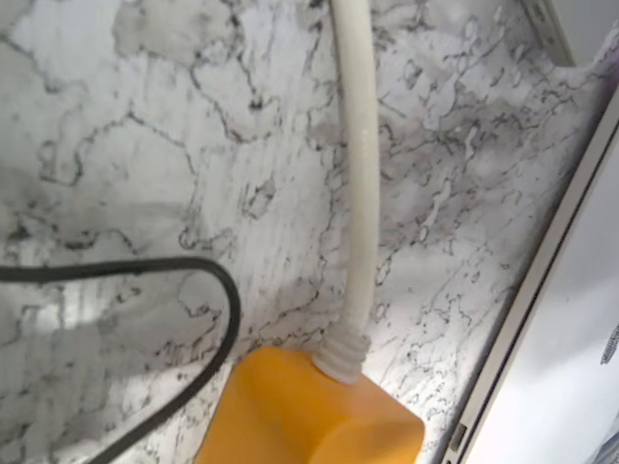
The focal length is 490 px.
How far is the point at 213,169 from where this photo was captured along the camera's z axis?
0.096 metres

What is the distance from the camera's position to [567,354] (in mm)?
267

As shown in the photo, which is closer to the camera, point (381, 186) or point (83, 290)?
point (83, 290)

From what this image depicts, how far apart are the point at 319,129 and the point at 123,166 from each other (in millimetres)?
47

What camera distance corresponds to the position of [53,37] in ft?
0.225

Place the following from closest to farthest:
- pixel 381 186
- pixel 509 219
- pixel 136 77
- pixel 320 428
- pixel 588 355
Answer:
pixel 136 77 < pixel 320 428 < pixel 381 186 < pixel 509 219 < pixel 588 355

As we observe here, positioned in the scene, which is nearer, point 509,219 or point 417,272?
point 417,272

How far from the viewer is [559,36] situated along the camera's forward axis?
15.5 cm

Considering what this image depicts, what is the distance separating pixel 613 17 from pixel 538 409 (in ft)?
0.596

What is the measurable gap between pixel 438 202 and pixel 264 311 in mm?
69

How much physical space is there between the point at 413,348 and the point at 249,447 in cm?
9.1

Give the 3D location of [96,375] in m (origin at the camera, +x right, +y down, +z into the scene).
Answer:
(-0.043, 0.027, 0.091)

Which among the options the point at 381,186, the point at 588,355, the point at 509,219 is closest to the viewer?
the point at 381,186

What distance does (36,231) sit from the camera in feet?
0.246

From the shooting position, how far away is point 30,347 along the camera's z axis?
0.262 ft

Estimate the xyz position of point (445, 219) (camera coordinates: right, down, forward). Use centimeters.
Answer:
(4.3, -0.3, 16.6)

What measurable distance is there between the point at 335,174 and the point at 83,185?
6.2 cm

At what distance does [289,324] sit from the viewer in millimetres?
127

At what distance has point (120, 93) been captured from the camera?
78 millimetres

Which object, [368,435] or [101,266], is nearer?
[101,266]

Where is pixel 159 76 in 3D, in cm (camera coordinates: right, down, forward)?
(-2.6, -2.5, 8.2)

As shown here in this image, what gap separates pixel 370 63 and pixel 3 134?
0.236 feet

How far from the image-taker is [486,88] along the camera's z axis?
6.15 inches
